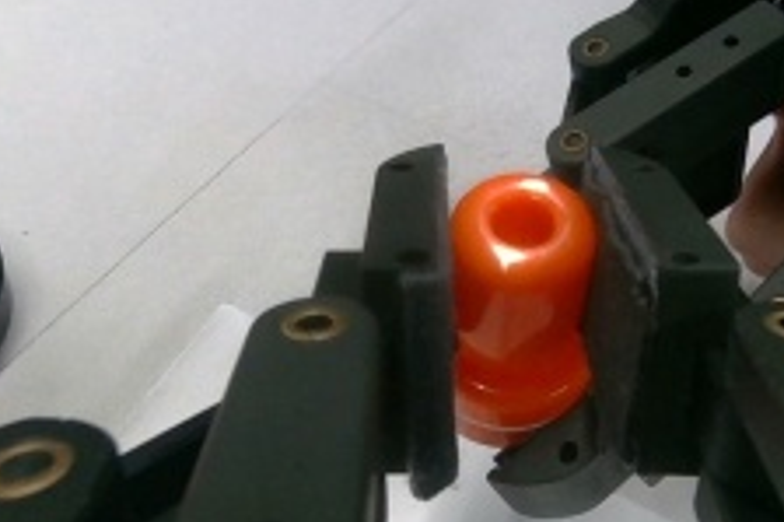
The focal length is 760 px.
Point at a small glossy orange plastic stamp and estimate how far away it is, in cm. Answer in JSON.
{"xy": [519, 303], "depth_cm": 9.6}
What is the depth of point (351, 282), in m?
0.091
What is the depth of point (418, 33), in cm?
30.0
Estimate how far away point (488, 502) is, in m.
0.169
